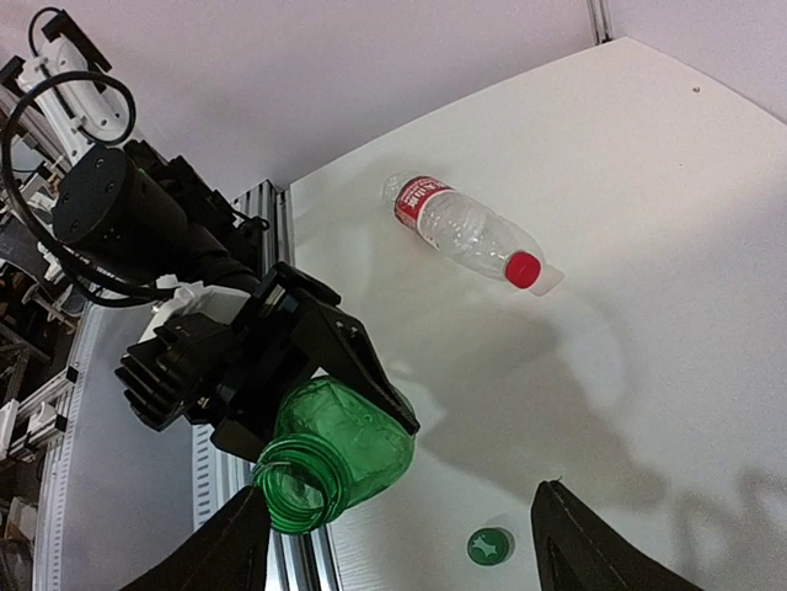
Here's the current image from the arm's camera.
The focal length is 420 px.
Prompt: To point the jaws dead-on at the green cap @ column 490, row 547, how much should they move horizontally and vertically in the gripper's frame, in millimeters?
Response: right by 67 millimeters, then down by 187 millimeters

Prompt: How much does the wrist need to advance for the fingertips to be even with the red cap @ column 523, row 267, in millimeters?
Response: approx. 273 millimeters

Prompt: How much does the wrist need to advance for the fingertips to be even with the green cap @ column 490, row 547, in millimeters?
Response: approx. 97 millimeters

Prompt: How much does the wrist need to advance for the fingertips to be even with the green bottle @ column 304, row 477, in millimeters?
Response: approx. 19 millimeters

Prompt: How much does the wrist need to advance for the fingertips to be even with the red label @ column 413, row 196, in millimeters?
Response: approx. 392 millimeters

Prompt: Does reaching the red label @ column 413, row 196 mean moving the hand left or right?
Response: right

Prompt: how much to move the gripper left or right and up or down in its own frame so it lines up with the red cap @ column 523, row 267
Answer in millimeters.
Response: right by 113 millimeters, then down by 42 millimeters

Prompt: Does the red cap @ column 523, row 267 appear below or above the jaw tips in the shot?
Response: above

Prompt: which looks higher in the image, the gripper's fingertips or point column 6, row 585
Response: the gripper's fingertips

